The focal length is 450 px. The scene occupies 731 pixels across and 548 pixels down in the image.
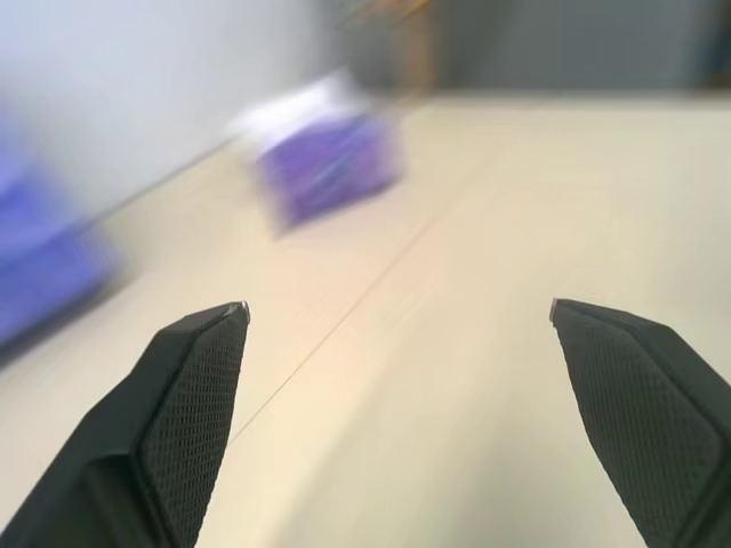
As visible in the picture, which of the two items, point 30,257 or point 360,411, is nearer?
point 360,411

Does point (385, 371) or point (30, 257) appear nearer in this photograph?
point (385, 371)

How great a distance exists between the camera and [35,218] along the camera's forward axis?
0.34 m

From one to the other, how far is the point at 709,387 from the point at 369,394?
198mm

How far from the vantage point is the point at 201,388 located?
0.244ft

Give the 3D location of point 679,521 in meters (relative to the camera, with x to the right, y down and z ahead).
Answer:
(0.044, 0.035, 0.063)

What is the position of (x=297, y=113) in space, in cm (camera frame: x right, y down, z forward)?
(-7.0, -16.6, 45.4)

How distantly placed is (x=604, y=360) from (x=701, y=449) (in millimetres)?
24

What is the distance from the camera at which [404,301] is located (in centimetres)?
31.7

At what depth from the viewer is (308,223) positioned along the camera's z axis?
430 mm

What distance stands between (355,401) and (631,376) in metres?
0.19

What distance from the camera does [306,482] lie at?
0.21 m

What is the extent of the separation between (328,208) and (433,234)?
10.7 cm

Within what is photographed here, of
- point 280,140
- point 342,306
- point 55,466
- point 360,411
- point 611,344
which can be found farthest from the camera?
point 280,140

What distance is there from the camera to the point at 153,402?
0.06 m

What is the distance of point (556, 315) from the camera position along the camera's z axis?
0.10 metres

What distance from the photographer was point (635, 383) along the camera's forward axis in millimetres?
73

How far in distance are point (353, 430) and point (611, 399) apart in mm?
169

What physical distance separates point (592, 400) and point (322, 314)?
0.25 metres

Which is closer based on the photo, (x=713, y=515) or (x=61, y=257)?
(x=713, y=515)

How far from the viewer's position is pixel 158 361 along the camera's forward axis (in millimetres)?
70

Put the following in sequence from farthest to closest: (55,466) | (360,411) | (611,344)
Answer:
(360,411), (611,344), (55,466)

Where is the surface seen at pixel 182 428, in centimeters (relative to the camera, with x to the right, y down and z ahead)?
(-2.8, 2.3, 6.7)
